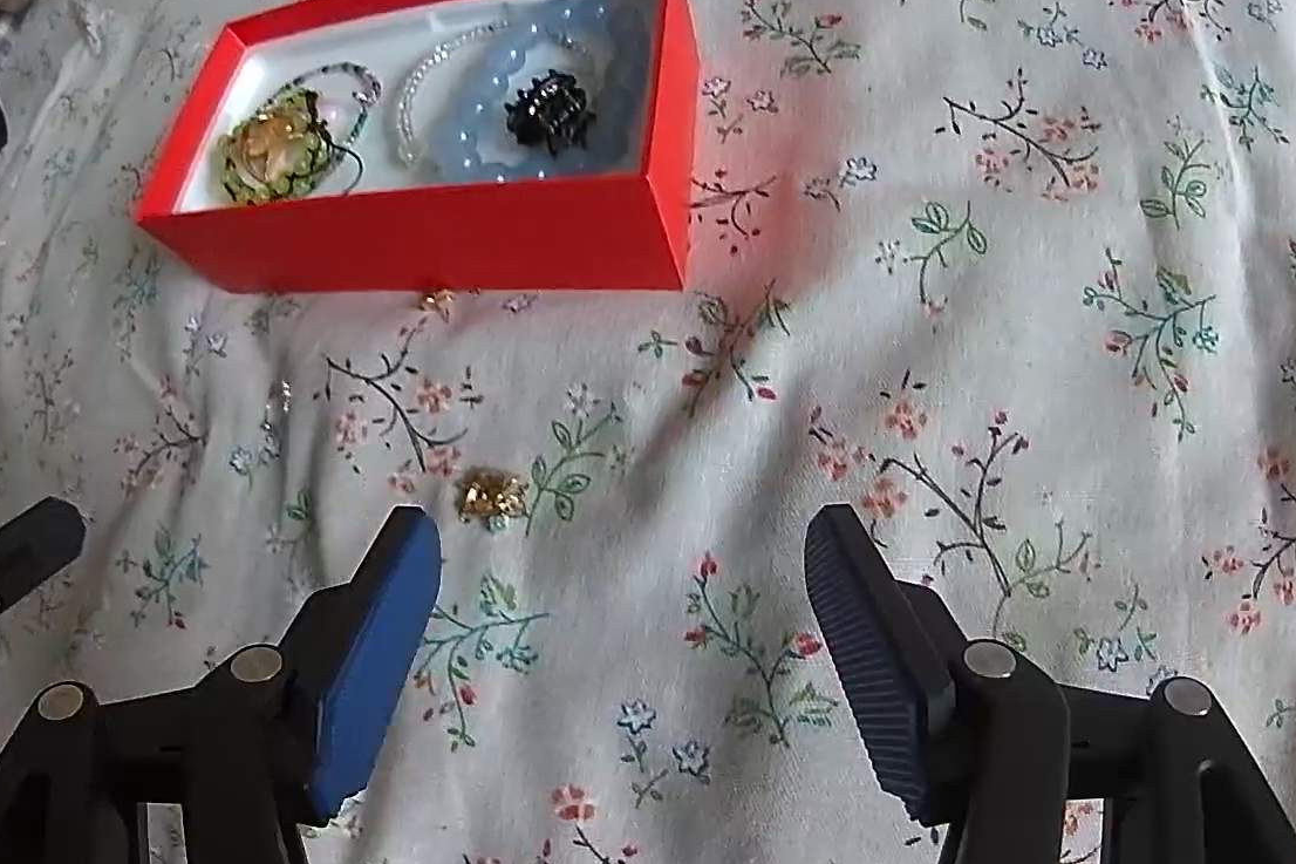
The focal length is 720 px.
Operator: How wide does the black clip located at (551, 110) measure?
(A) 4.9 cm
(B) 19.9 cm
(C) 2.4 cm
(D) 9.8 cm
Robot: (C)
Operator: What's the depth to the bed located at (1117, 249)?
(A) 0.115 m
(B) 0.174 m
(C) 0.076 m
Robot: (B)
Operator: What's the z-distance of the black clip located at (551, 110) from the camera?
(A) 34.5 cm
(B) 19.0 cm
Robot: (B)
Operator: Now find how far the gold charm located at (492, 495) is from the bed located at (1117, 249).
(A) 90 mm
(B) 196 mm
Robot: (B)
